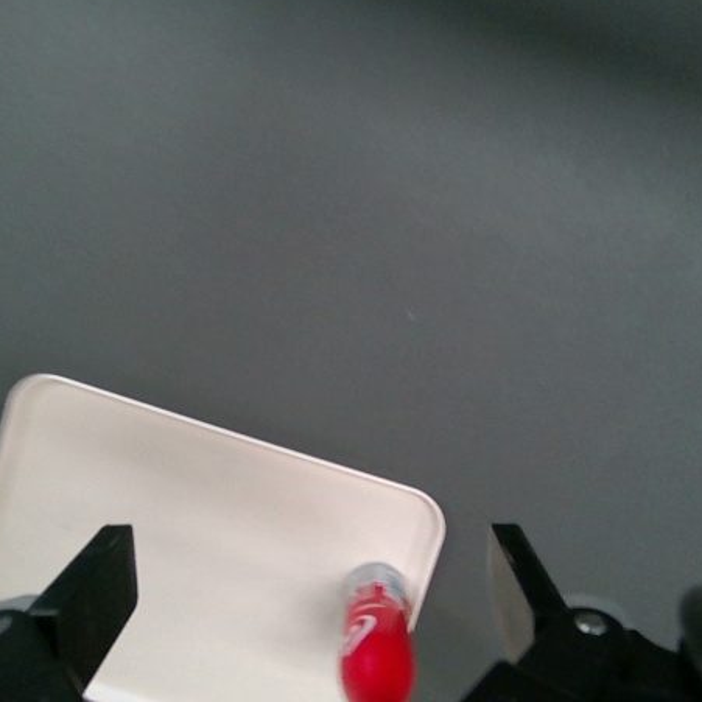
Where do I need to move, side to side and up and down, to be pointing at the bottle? right: 3.0 cm, down: 19.0 cm
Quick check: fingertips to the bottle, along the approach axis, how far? 21.3 cm
